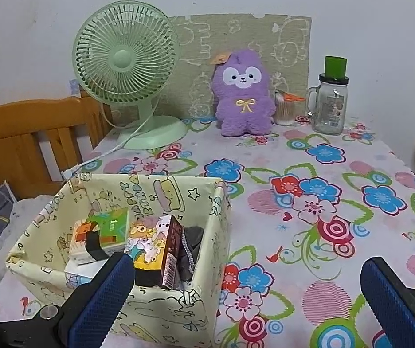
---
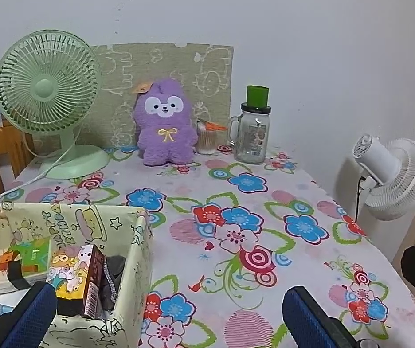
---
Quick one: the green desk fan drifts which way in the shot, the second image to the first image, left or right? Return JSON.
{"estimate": "right"}

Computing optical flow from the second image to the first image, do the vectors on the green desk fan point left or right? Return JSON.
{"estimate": "right"}

